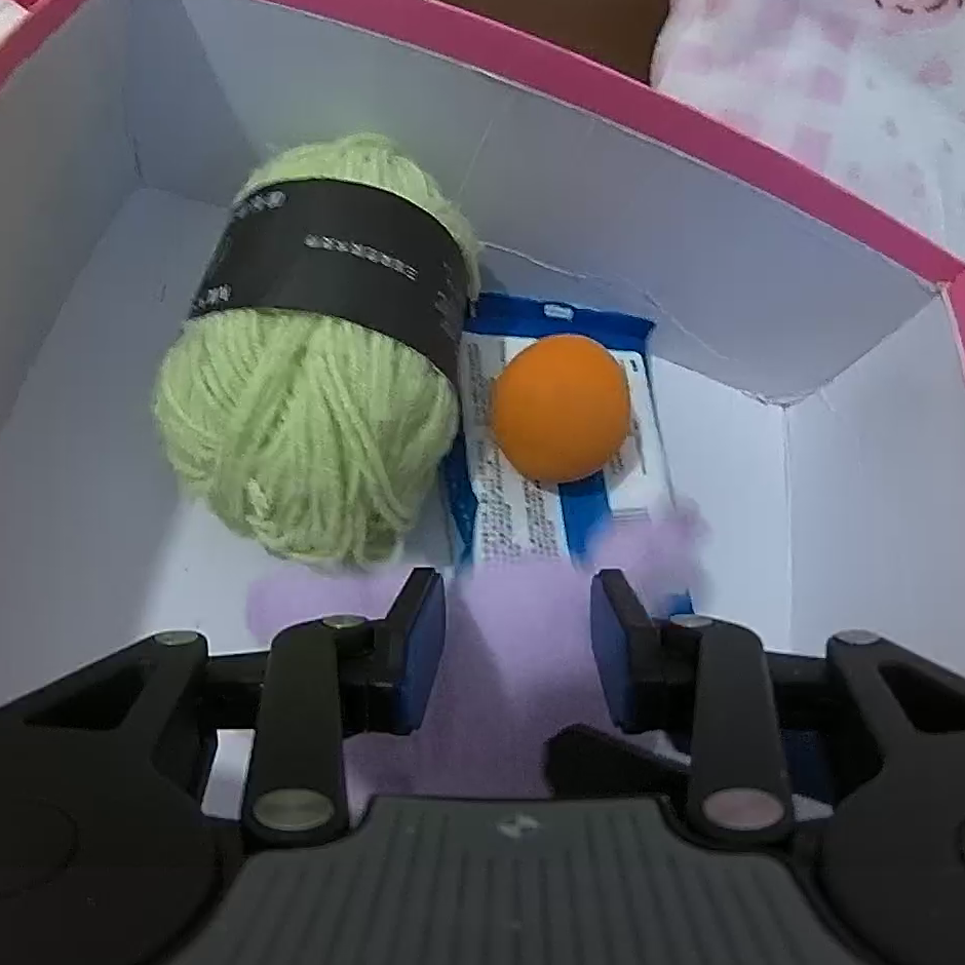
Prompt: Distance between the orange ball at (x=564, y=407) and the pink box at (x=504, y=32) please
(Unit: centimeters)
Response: 10.2 centimeters

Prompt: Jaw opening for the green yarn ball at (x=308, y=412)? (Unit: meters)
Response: 0.070 meters

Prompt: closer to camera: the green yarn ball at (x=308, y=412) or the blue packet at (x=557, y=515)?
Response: the green yarn ball

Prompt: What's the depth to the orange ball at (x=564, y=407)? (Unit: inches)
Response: 8.1 inches

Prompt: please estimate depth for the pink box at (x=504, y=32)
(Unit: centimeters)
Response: 18.4 centimeters

